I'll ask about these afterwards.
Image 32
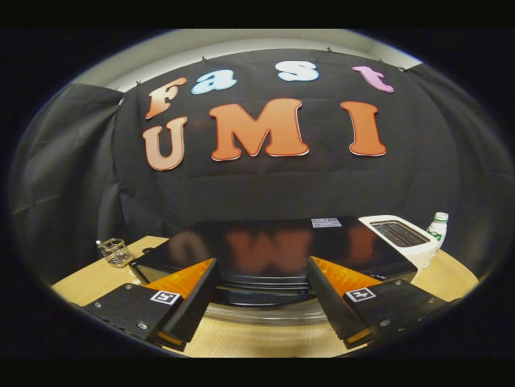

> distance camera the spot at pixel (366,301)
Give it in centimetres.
6.1 centimetres
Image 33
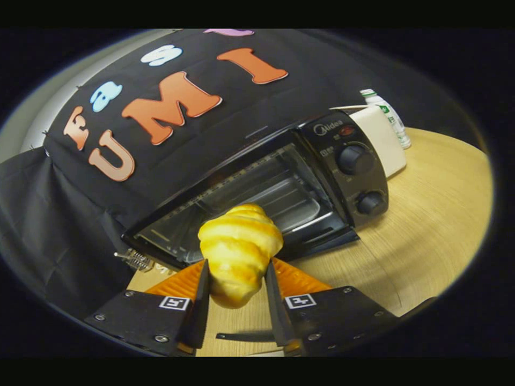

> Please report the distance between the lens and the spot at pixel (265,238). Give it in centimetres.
14.2 centimetres
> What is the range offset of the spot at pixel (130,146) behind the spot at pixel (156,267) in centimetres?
16.4 centimetres
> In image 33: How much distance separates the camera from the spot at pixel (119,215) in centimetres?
82.9 centimetres
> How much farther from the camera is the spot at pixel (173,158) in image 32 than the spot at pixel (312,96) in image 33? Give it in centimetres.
16.1 centimetres
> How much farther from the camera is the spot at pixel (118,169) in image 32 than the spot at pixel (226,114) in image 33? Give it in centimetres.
20.7 centimetres
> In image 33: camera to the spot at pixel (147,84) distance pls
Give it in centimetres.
50.7 centimetres
